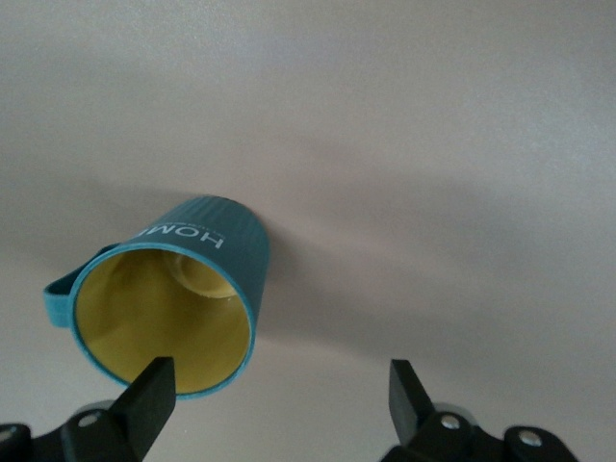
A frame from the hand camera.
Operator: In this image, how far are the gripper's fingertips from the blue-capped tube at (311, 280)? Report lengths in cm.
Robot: This image doesn't seem to have a blue-capped tube in it.
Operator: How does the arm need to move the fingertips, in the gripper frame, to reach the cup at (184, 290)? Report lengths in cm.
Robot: For the jaws to reach the cup at (184, 290), they need to travel 7.6cm left, 0.9cm up and 9.7cm forward.
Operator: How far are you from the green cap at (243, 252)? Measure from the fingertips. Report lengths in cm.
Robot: I can't see the green cap here.
